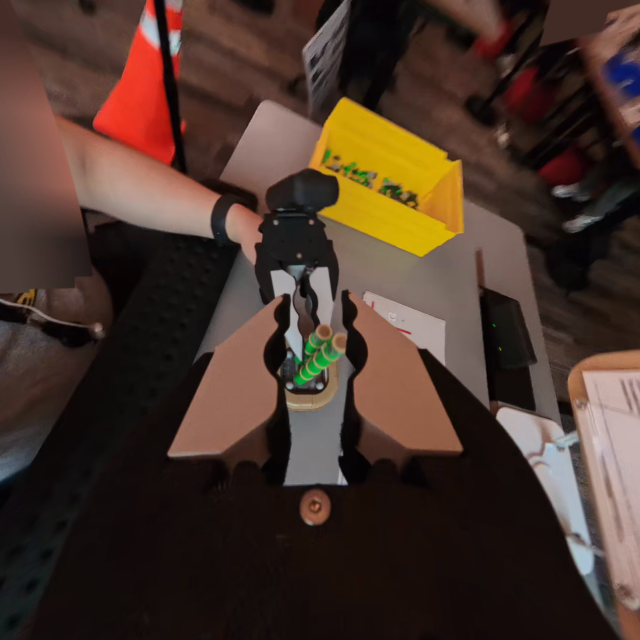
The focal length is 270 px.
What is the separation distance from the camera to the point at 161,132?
115.5 centimetres

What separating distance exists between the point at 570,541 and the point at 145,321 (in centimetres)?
69.1

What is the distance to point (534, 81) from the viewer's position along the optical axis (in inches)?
107.46

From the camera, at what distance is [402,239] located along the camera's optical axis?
1.758 ft

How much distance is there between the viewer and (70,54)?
1.327 m

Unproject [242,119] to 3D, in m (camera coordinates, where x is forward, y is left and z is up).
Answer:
(1.568, 0.452, 1.169)

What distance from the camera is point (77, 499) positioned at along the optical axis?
0.254m

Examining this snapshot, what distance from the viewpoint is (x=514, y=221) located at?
2165 millimetres

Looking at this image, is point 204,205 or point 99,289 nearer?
point 204,205

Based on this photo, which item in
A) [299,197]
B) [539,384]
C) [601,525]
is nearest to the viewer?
[299,197]

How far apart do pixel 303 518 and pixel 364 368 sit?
0.152ft

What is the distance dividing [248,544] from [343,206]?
1.680ft

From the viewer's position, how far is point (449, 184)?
570mm

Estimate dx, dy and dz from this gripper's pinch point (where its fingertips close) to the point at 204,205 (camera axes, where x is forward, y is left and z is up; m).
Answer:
(0.194, 0.148, 0.134)

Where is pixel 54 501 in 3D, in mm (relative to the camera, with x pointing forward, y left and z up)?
(249, 246, -168)

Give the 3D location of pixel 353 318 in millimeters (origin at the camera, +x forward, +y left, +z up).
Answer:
(116, -15, 1)

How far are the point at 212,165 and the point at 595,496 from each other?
1.706 meters

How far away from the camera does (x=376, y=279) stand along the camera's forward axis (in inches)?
20.14

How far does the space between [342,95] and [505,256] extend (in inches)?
73.61

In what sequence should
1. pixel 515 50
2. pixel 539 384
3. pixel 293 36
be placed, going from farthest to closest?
pixel 515 50 > pixel 293 36 > pixel 539 384

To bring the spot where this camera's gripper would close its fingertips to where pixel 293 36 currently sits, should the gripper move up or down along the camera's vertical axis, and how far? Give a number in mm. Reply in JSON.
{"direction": "up", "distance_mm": 2149}

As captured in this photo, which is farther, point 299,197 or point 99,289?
point 99,289

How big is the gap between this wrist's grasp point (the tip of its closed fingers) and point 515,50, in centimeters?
533.1

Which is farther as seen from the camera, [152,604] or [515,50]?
[515,50]

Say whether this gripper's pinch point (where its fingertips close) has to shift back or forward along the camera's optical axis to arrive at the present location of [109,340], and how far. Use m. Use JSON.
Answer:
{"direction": "forward", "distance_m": 0.160}

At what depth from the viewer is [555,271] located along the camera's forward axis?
198.3 centimetres

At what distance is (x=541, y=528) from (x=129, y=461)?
0.283 feet
